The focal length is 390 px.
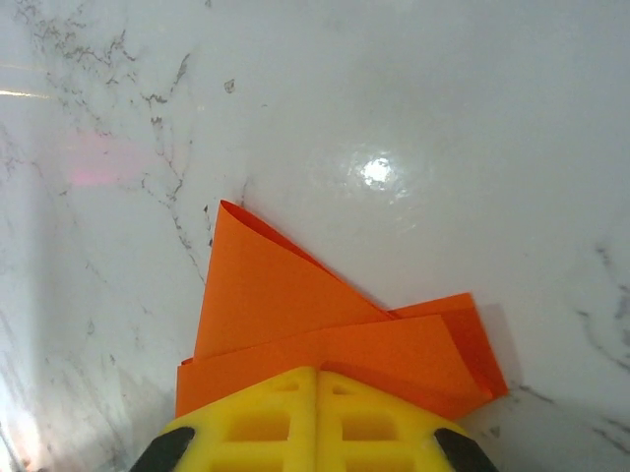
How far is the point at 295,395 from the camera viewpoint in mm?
75

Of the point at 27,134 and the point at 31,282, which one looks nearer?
the point at 27,134

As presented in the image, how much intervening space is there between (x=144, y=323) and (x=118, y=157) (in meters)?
0.066

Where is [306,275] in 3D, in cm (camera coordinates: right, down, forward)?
(-0.2, 0.8, 8.9)

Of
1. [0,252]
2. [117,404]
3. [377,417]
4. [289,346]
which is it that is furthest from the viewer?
[0,252]

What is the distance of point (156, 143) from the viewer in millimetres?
127

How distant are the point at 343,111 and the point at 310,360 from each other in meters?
0.056

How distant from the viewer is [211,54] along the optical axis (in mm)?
101

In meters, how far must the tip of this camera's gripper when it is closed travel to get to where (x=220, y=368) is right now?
0.037

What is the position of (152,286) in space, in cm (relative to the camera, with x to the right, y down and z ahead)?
(-6.2, 1.8, 14.7)

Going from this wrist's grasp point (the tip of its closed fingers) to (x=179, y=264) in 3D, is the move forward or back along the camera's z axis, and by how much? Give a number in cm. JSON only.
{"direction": "forward", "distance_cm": 3.7}

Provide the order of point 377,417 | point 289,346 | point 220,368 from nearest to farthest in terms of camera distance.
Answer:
point 377,417
point 289,346
point 220,368

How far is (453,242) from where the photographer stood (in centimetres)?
6.7

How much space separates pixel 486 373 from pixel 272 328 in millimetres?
52

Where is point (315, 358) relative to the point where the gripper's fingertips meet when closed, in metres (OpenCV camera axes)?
(0.000, -0.008, -0.003)

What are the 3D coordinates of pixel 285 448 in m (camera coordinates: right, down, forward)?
(-0.004, 0.032, 0.059)

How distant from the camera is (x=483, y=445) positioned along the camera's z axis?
0.070 m

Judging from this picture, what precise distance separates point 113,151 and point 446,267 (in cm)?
13.5

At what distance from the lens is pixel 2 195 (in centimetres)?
28.3

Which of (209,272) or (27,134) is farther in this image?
(27,134)

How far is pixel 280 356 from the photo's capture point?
98mm

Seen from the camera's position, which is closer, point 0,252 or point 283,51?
point 283,51

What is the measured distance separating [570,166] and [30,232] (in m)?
0.298

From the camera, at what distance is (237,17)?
0.093 metres

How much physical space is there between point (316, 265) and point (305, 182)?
0.019 meters

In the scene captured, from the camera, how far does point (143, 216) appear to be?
0.466 ft

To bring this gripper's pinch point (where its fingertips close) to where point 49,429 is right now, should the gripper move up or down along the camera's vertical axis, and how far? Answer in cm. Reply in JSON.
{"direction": "down", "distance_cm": 12.0}
